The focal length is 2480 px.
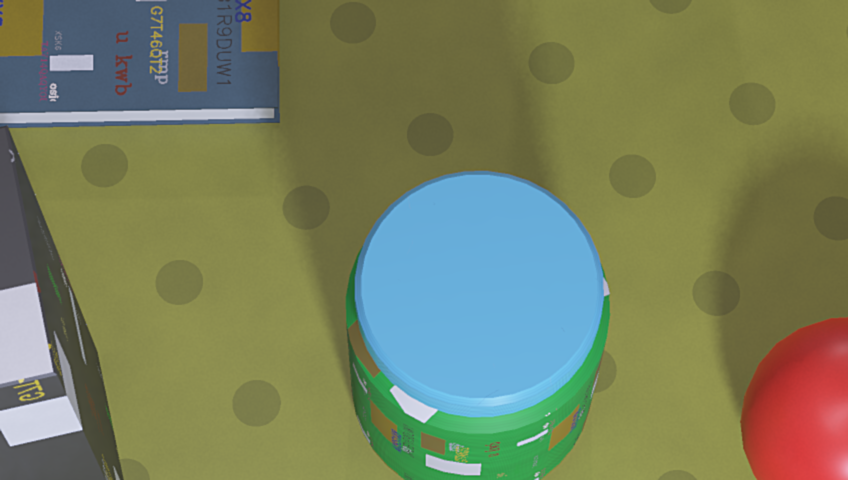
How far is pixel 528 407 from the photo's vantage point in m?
0.747

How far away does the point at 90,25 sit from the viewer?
87.5cm

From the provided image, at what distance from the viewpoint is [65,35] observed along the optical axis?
0.874 m

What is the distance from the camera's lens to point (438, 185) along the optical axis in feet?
2.475

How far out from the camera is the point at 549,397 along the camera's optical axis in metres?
0.748

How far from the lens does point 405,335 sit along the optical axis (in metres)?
0.738

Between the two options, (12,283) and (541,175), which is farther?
(541,175)

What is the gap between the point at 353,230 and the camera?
2.835 feet

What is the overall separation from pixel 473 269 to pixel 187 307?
0.480 ft

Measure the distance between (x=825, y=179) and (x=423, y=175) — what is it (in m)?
0.141

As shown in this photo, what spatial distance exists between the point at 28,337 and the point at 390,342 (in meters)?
0.135

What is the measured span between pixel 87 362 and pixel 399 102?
167 mm

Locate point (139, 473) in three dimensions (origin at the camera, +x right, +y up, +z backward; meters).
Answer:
(-0.096, -0.079, -0.834)

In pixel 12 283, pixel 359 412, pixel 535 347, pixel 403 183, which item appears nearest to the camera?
pixel 12 283

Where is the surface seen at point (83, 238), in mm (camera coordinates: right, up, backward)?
(-118, 1, -863)

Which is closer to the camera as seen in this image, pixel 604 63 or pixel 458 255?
pixel 458 255

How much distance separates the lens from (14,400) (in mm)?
647
